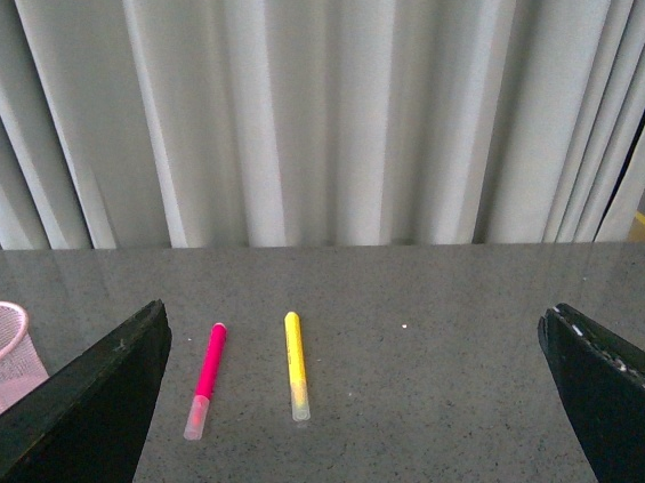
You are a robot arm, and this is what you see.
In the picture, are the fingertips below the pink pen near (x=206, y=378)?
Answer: No.
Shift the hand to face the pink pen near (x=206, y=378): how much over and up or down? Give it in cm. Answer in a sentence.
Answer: Centering the claw on the pink pen near (x=206, y=378) means moving it 11.0 centimeters to the left and 28.7 centimeters down.
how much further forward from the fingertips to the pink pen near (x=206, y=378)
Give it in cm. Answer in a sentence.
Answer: Along where the gripper points, the separation between its tips and the pink pen near (x=206, y=378) is 22.4 centimeters.
